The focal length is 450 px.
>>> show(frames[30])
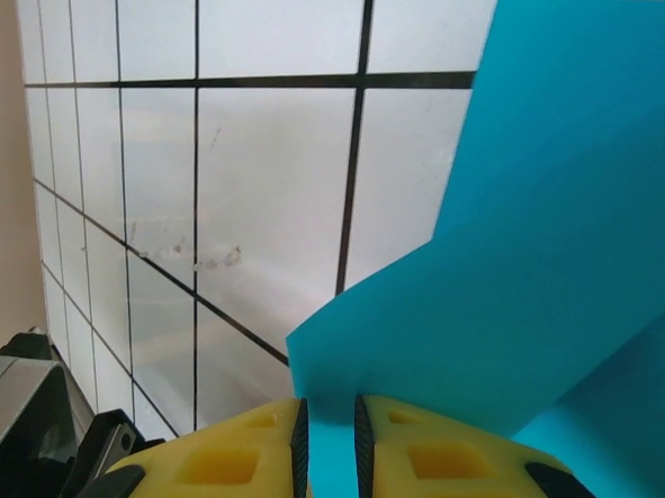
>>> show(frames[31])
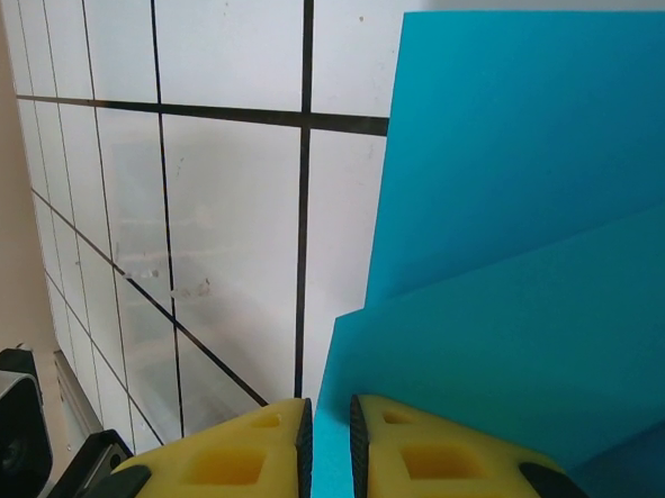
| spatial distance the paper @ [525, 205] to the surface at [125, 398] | 33.9 centimetres |
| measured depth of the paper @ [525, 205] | 7.1 centimetres |
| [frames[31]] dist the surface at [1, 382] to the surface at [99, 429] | 39.4 centimetres |
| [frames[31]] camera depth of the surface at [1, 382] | 11.6 centimetres |
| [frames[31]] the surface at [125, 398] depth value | 32.8 centimetres |
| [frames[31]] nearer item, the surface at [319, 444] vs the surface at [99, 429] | The surface at [319, 444] |
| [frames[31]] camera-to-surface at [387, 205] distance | 9.1 centimetres |
